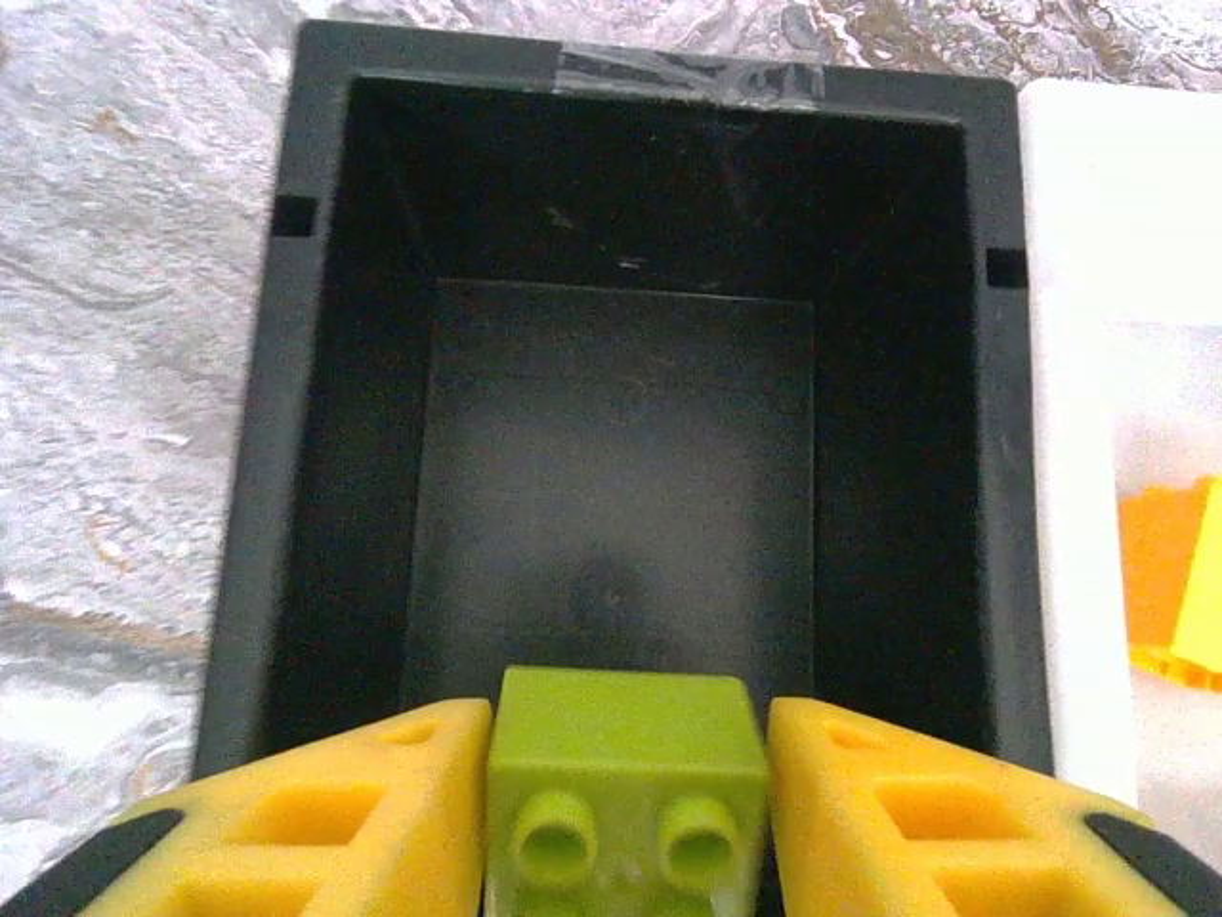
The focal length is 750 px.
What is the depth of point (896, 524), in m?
0.146
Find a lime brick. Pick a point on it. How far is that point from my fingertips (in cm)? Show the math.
Where the fingertips would meet: at (630, 741), depth ≈ 9.3 cm
Lime brick: at (621, 730), depth ≈ 8.4 cm
Ahead = object depth − fingertip depth = 8.4 − 9.3 = -0.9 cm
Right of the fingertips ≈ -0.1 cm
Down from the fingertips ≈ -0.5 cm
Straight-line distance = √(ahead² + right² + down²) = √((-0.9)² + (-0.1)² + (-0.5)²) = 1.0 cm
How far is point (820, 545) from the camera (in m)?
0.183
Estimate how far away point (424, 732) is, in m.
0.080
